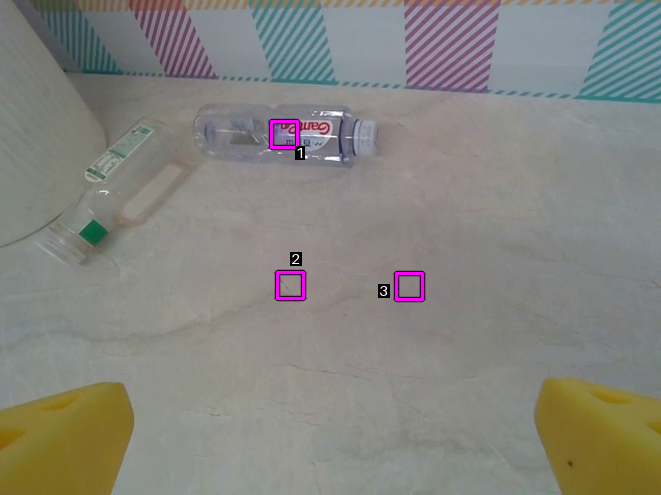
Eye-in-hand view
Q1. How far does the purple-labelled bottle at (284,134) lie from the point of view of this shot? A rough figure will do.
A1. Maybe 368 millimetres.

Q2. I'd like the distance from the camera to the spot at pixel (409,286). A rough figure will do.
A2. Approximately 315 millimetres.

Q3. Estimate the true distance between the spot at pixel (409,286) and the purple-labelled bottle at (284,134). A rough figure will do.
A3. roughly 176 millimetres

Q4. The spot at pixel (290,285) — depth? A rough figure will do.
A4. Looks like 337 millimetres.

